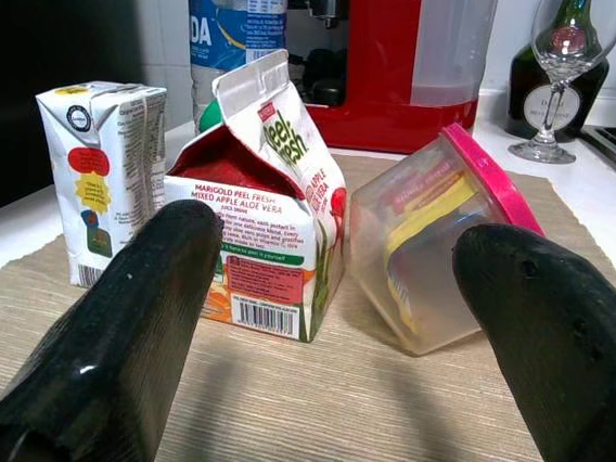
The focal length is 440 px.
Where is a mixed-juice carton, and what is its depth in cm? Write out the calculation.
Location: (266, 245)
Edges: (219, 76), (304, 342)
Apparent span = √((304 - 219)² + (342 - 76)²) = 279 px
Actual span ≈ 11.4 cm
Depth = focal length · actual span / apparent span = 440 · 11.4 / 279 = 18.0 cm
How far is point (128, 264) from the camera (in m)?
0.069
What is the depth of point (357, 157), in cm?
43.2
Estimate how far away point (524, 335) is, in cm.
7.7
